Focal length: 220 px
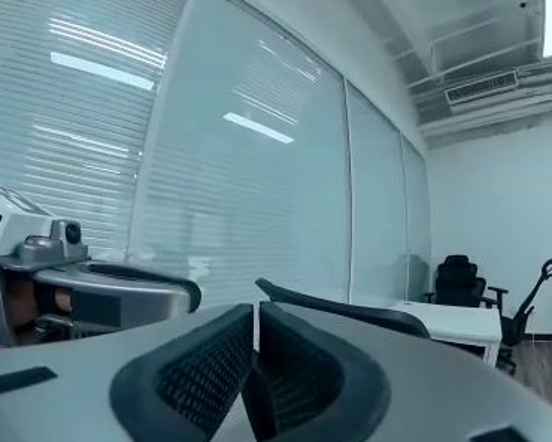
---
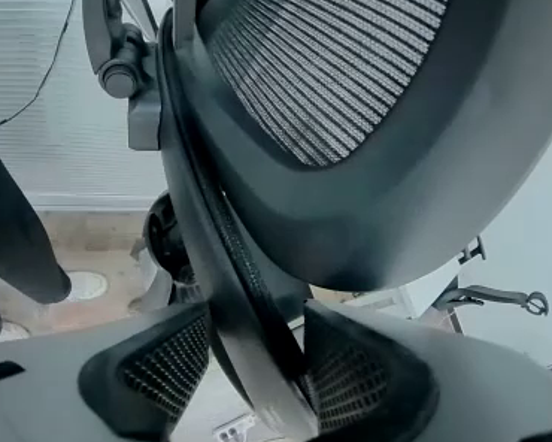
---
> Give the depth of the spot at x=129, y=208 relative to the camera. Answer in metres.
1.05
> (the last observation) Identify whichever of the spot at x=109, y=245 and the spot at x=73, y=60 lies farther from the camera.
spot at x=109, y=245
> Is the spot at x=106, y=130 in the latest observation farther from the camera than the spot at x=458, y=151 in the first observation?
no
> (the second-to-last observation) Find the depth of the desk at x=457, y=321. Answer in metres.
1.27
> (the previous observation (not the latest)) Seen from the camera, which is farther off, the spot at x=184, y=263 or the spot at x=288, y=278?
spot at x=288, y=278
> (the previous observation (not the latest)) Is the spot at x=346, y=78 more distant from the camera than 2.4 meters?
no
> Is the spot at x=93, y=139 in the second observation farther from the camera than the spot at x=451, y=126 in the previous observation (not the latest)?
no
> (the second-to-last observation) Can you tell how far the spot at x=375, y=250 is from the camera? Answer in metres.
1.51
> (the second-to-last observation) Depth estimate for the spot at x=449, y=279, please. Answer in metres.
2.26
